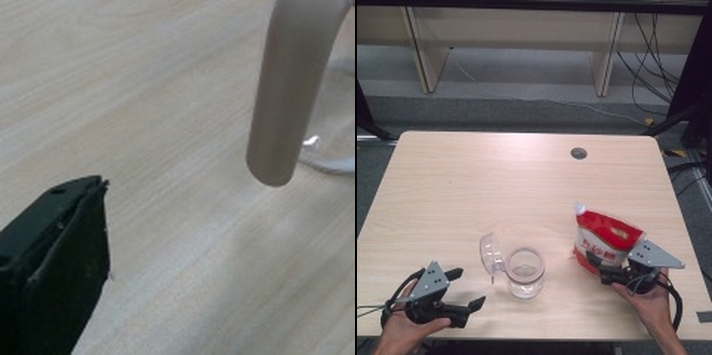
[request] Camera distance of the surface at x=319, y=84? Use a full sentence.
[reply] Seen from the camera, the surface at x=319, y=84 lies at a depth of 4.7 inches.
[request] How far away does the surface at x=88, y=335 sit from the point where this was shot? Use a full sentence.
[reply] In this image, the depth of the surface at x=88, y=335 is roughly 5.6 inches.
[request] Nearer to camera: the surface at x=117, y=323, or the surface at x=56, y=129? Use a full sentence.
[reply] For the surface at x=117, y=323 versus the surface at x=56, y=129, closer to the camera is the surface at x=117, y=323.
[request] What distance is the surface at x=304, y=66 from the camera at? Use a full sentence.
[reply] The distance between the lens and the surface at x=304, y=66 is 4.5 inches.
